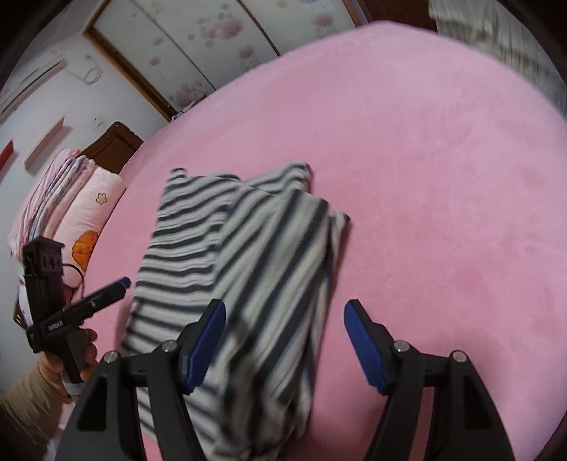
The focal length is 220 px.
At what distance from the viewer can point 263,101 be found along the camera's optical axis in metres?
0.408

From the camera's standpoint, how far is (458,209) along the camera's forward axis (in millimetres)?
107

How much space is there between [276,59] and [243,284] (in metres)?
1.194

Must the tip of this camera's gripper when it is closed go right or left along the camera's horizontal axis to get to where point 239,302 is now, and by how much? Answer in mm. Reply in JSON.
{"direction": "left", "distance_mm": 31}

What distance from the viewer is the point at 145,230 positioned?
0.369 m

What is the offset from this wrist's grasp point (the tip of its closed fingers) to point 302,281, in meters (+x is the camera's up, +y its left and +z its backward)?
(0.015, -0.009, -0.001)

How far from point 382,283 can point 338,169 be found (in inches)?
4.30

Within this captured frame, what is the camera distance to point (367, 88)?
0.232 m

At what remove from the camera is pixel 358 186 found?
0.159 meters

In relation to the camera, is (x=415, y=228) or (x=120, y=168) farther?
(x=120, y=168)

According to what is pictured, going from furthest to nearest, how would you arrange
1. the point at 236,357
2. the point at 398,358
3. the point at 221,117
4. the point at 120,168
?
the point at 120,168, the point at 221,117, the point at 236,357, the point at 398,358

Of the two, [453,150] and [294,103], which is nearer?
[453,150]

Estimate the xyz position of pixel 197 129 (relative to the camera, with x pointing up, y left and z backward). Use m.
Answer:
(0.375, 0.282, -0.593)

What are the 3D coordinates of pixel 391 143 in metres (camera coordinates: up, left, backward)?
(0.092, -0.096, -0.163)

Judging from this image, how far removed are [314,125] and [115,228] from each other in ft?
2.320

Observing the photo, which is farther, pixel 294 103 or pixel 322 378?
pixel 294 103

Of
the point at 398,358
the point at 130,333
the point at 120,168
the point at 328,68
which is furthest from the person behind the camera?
the point at 120,168

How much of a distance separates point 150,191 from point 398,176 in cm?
59.0

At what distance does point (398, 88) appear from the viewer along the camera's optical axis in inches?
7.85

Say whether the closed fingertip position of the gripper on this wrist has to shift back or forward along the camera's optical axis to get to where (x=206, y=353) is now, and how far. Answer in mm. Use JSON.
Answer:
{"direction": "back", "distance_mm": 49}

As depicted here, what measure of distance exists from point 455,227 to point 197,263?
211mm

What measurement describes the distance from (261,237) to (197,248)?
0.286 ft

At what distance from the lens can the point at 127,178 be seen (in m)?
1.064

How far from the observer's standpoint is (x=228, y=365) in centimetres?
11.4

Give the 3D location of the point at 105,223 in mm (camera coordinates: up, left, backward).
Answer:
(109, 894, -805)

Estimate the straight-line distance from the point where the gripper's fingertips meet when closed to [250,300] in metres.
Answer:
0.025

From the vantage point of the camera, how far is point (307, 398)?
3.96 inches
